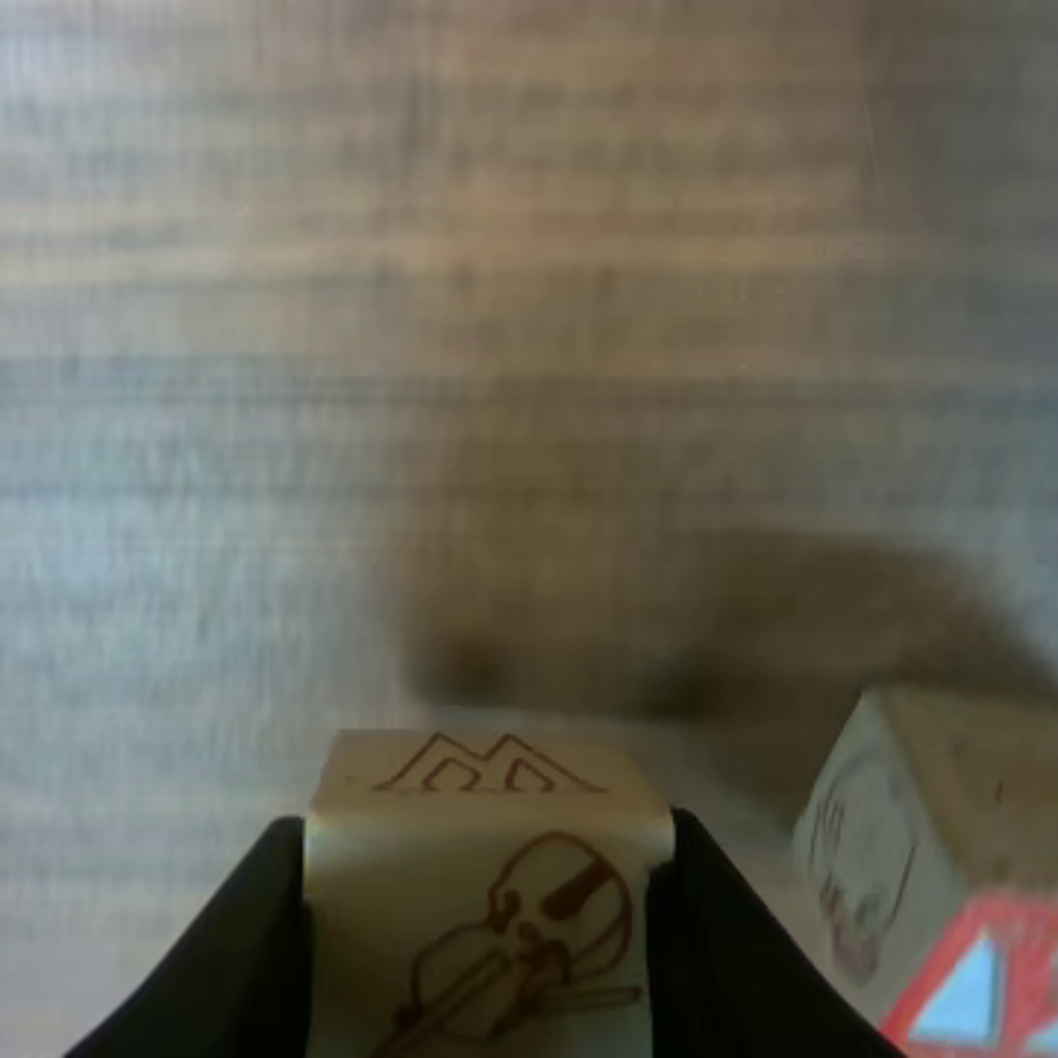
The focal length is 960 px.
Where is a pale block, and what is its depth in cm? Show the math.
Position in the image: (489, 836)
Opposite edges: (307, 894), (645, 894)
Size in pixels = 645 - 307 = 338 px
True size: about 2.9 cm
Distance = focal length * true size / size in pixels = 960 * 2.9 / 338 = 8.2 cm
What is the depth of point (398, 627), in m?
0.112
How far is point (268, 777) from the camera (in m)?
0.126
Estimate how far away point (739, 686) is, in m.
0.115
